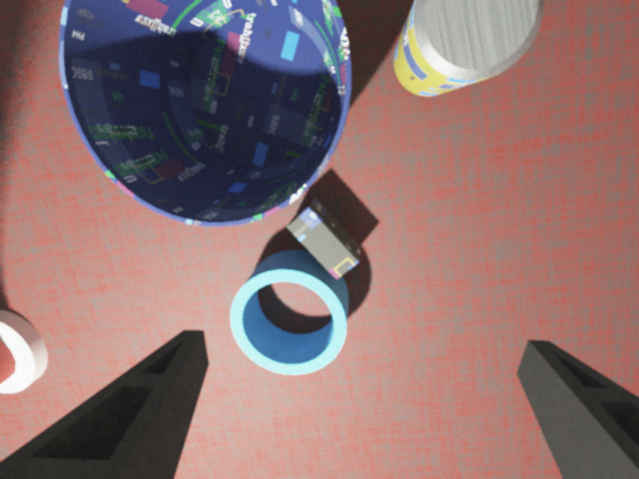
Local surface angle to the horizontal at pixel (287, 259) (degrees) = 90
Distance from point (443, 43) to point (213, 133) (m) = 0.209
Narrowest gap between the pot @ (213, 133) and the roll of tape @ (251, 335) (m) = 0.060
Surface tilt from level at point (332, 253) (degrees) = 0
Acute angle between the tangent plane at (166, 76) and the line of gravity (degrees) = 13
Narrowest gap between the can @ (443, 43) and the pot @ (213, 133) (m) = 0.029
